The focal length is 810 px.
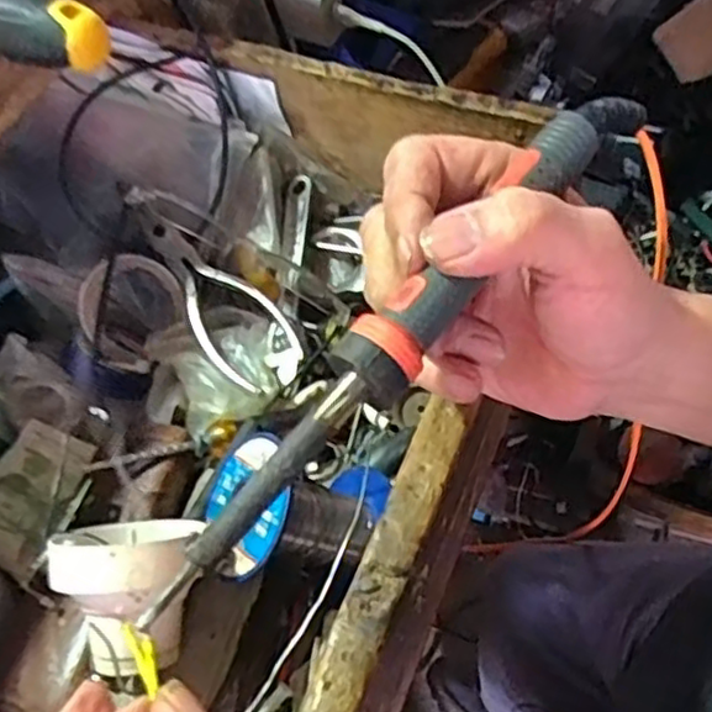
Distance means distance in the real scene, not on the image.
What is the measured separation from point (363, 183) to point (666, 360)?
0.262m

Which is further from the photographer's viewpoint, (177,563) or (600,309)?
(177,563)

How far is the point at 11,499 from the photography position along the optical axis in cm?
42.1

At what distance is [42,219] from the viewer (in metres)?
0.480

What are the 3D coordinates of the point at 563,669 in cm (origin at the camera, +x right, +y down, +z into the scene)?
(13.6, 20.5, 51.0)

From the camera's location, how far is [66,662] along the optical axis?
350 millimetres

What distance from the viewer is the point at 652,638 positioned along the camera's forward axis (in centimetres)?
47.0

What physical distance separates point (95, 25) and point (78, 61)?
0.054 ft

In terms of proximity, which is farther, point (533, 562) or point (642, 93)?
point (642, 93)

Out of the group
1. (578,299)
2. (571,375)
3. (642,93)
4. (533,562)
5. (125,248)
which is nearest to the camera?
(578,299)

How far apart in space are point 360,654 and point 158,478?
16.0cm

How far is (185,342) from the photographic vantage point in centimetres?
44.4

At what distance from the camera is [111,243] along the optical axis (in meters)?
0.467

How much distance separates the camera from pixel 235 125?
479mm

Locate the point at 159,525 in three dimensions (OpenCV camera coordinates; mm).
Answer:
(-88, 76, 362)

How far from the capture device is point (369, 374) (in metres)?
0.243

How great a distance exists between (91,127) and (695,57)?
529 millimetres

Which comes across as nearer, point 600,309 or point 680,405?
point 600,309

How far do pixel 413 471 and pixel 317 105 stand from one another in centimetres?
25.0

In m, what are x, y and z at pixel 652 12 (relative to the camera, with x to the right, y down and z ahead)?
(0.268, -0.308, 0.736)

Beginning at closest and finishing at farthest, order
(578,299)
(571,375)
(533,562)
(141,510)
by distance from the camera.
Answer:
(578,299) → (571,375) → (141,510) → (533,562)

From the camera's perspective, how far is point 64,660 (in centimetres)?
35.1

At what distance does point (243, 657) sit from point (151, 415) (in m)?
0.136
